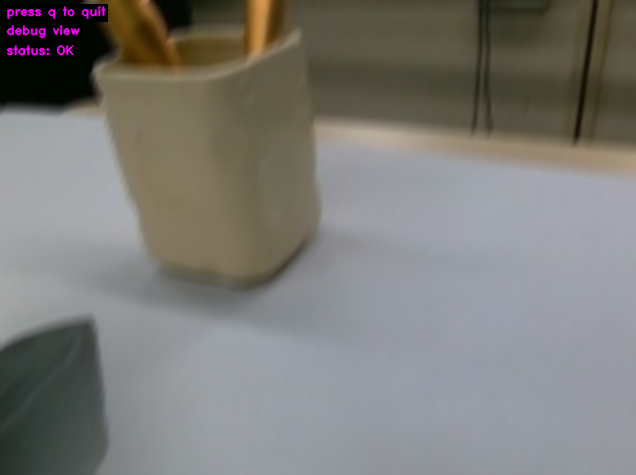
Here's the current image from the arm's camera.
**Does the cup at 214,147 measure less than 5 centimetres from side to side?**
nope

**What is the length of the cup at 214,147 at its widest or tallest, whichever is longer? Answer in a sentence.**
Judging from the image, the cup at 214,147 is about 14.0 centimetres long.

